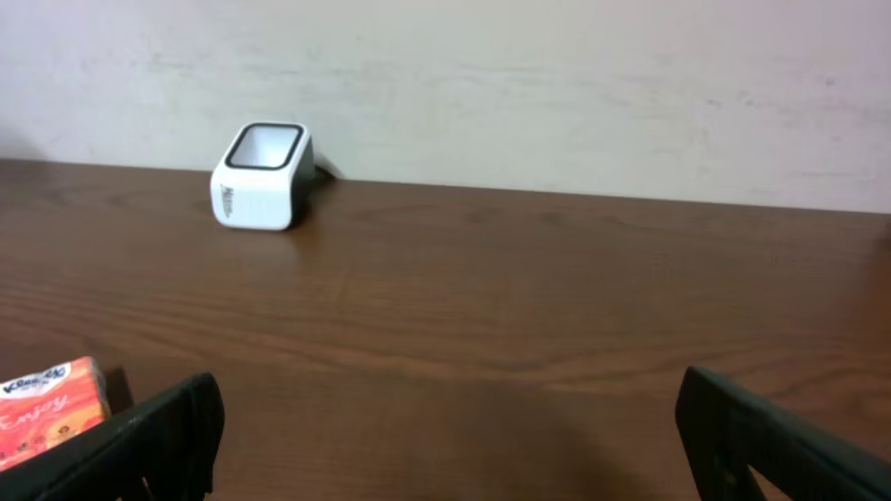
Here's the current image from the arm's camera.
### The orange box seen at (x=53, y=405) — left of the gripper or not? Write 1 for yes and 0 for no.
1

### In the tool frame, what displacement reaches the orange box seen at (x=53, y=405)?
left 22.0 cm / down 11.5 cm / forward 12.0 cm

